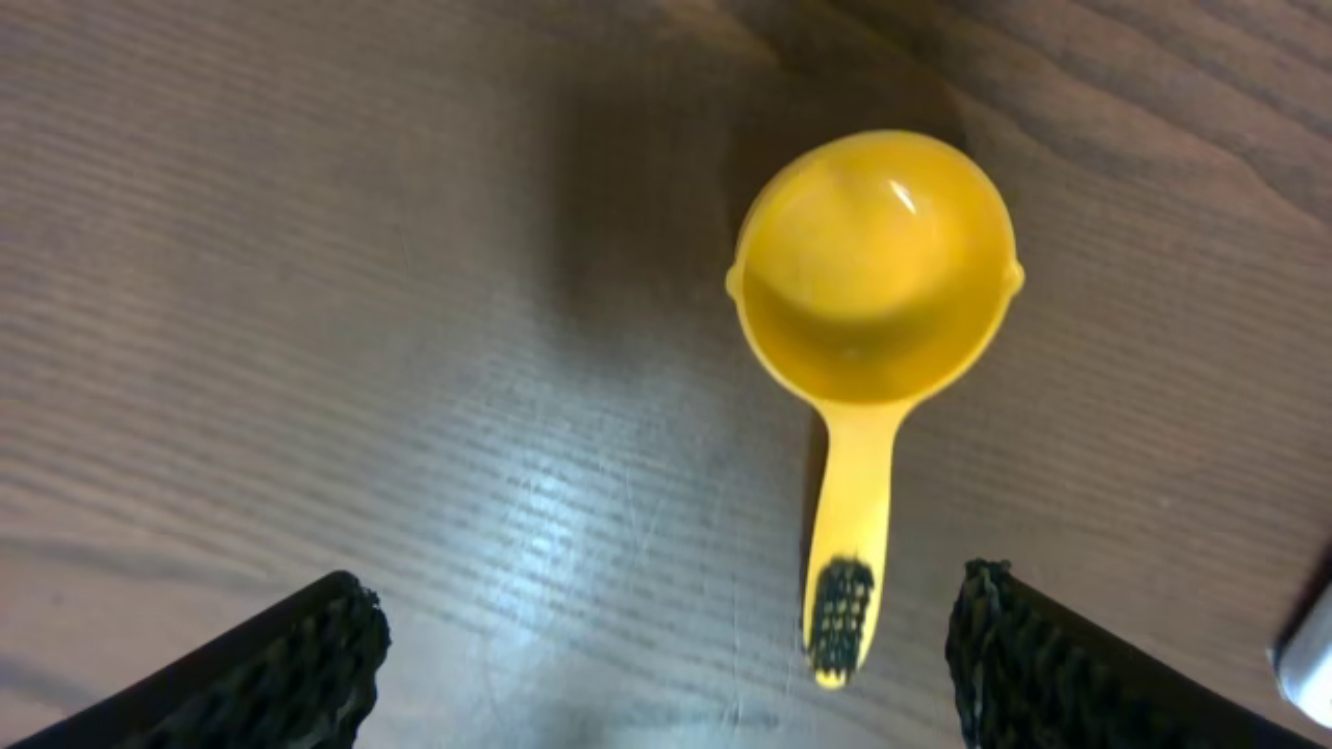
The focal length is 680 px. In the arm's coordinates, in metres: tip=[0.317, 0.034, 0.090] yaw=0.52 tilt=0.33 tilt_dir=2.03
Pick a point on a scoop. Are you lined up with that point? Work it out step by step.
Scoop: pixel (875, 271)
Going straight down, the gripper lands at: (659, 450)
Offset right in the picture ≈ 0.058 m
Offset up in the picture ≈ 0.052 m
Picture right, in the arm's axes = (cos(yaw), sin(yaw)) = (cos(0.52), sin(0.52)) = (0.868, 0.497)
Picture up, in the arm's axes = (-sin(yaw), cos(yaw)) = (-0.497, 0.868)
Move = offset right · picture right + offset up · picture up = 0.058 · (0.868, 0.497) + 0.052 · (-0.497, 0.868) = (0.025, 0.074) m
New position = tip + move = (0.317, 0.034) + (0.025, 0.074) = (0.342, 0.108) m
Length of the move = √(0.025² + 0.074²) = 0.078 m
Lined up (within 0.02 m)? 0.078 ≥ 0.02, so no
